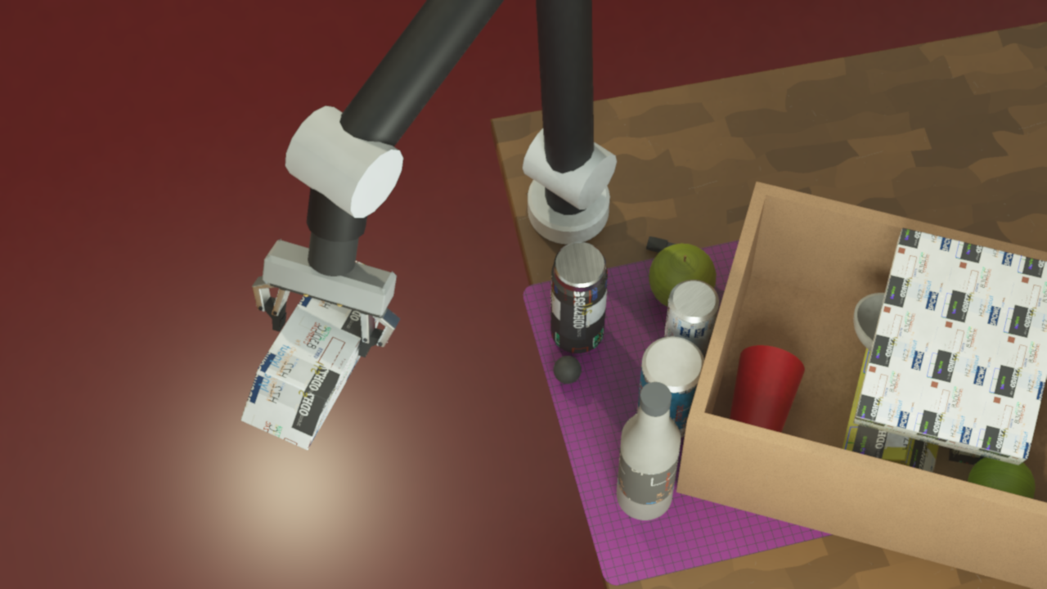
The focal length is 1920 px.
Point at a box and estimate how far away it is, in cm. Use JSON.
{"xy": [304, 371], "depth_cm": 178.5}
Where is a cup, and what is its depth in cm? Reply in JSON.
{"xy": [766, 386], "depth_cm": 204.8}
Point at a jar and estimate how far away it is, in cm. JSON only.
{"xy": [578, 298], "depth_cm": 203.7}
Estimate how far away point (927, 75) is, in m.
2.344
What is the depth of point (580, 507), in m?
2.817
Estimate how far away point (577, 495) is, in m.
2.827
